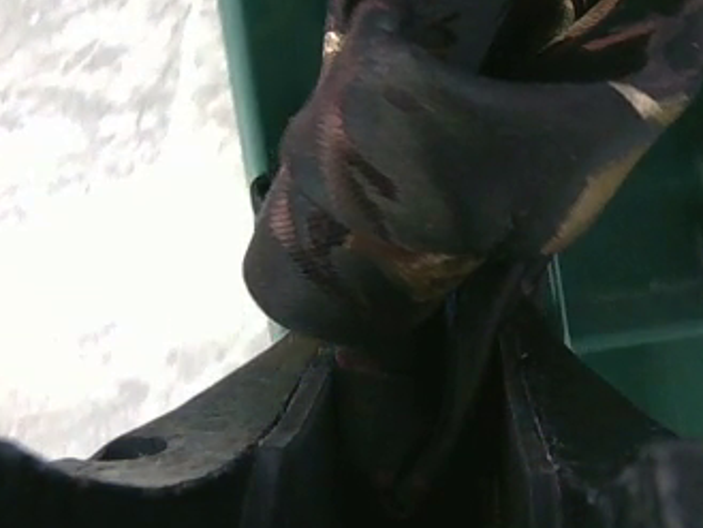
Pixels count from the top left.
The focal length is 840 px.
Q1. Give me the range from the camera to the spot at pixel [43, 343]. In mm, please.
A1. Roughly 298 mm.

Q2. For my depth test, please say which of the spot at pixel [338, 458] and the spot at pixel [251, 435] is the farther object.
A2. The spot at pixel [338, 458] is farther.

Q3. Which object has the greater depth, the spot at pixel [682, 405] or the spot at pixel [417, 225]?
A3. The spot at pixel [682, 405] sits farther back.

Q4. How far apart are the spot at pixel [682, 405] and the spot at pixel [501, 16] in real space, point to point? In mm, please.
A4. My estimate is 190 mm.

Q5. What is the true 3D distance from the spot at pixel [338, 458] to the spot at pixel [496, 409]? In mm, please.
A5. approx 21 mm

Q6. please estimate depth for the spot at pixel [501, 16]
In mm, please.
A6. 98 mm or so.

